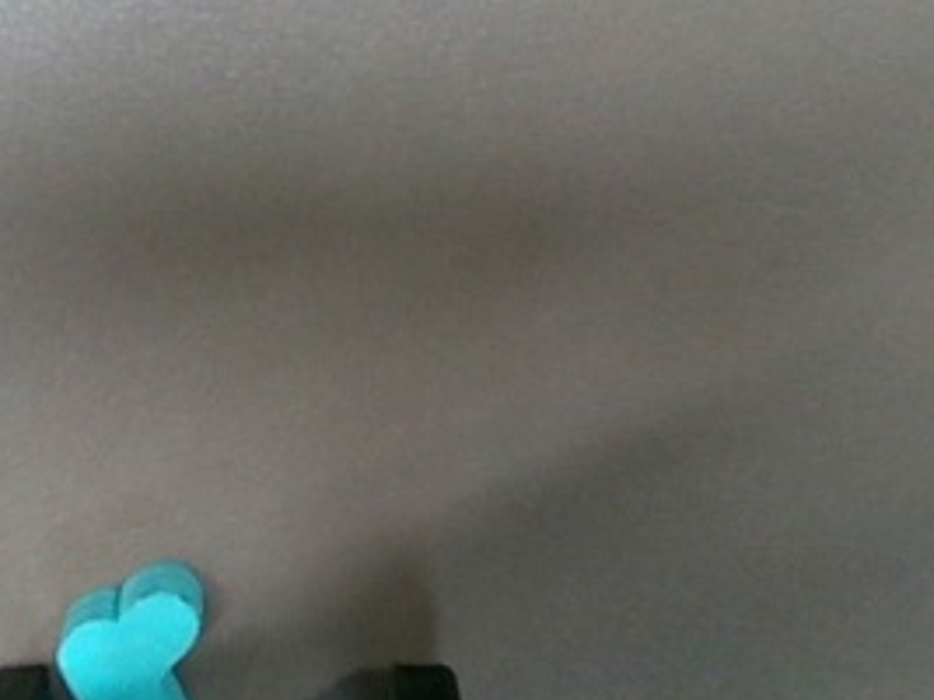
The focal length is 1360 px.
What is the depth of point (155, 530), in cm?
15.3
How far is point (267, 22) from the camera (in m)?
0.14
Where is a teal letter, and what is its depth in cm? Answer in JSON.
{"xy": [131, 691], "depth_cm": 15.0}
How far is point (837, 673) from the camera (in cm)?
16.2
